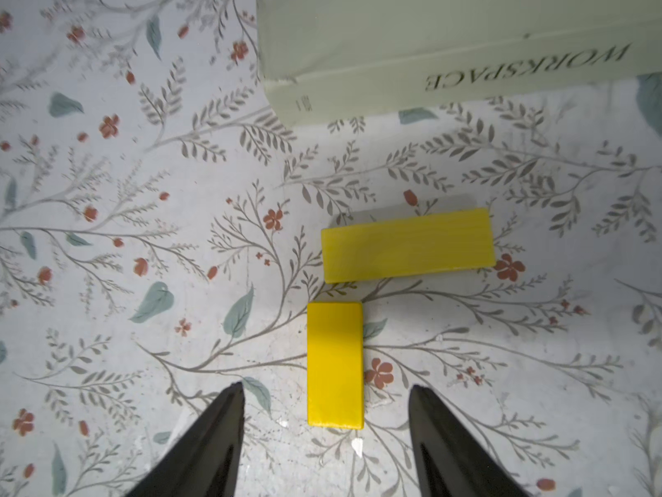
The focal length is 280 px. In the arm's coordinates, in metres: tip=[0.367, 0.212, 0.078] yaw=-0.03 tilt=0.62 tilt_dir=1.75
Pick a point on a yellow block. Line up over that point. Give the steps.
Yellow block: at (335, 319)
Where the gripper would land: (346, 362)
Gap right in the image ≈ -0.007 m
Gap up in the image ≈ 0.020 m
Image right, in the arm's axes = (cos(yaw), sin(yaw)) = (cos(-0.03), sin(-0.03)) = (1.000, -0.030)
Image up, in the arm's axes = (-sin(yaw), cos(yaw)) = (0.030, 1.000)
Move = gap right * image right + gap up * image up = -0.007 * (1.000, -0.030) + 0.020 * (0.030, 1.000) = (-0.006, 0.020) m
New position = tip + move = (0.367, 0.212) + (-0.006, 0.020) = (0.361, 0.232) m
Length of the move = sqrt((-0.006)^2 + 0.020^2) = 0.021 m
Lined up already (within 0.02 m)? 0.021 >= 0.02, so no
